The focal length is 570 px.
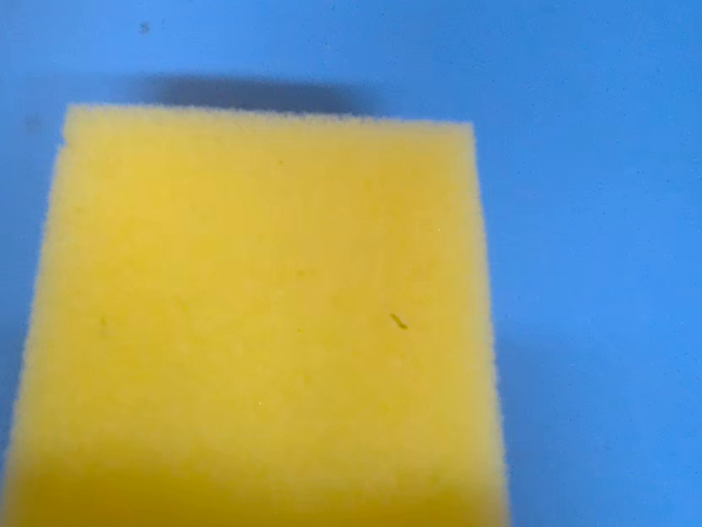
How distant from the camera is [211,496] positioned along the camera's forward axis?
7.2cm

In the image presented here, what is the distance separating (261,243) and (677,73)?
11.7 centimetres

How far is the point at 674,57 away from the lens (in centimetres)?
15.2

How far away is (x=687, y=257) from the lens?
0.132 meters

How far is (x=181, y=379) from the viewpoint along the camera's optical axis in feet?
0.251

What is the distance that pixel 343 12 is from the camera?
0.145 metres

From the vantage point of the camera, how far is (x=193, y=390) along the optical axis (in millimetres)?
76

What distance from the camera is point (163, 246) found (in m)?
0.084

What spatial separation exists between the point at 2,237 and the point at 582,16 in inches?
5.75

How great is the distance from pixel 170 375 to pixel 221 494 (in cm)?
1.6

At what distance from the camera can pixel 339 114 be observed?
0.441 ft

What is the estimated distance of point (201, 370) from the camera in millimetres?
77

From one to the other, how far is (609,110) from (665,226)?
1.12 inches

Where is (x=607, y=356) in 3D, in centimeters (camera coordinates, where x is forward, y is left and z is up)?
(12.1, -4.9, -1.7)

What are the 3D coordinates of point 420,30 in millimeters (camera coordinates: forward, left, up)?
(146, -16, 54)

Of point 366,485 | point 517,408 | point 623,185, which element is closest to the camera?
point 366,485

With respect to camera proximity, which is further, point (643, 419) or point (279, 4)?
point (279, 4)

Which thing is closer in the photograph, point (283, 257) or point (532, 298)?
point (283, 257)

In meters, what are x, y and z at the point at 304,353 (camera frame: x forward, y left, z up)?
(0.081, 0.007, -0.012)

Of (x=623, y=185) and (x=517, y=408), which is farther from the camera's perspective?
(x=623, y=185)

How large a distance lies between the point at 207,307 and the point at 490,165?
0.257 ft

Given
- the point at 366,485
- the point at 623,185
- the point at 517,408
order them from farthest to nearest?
the point at 623,185
the point at 517,408
the point at 366,485

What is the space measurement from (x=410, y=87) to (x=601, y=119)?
0.044m
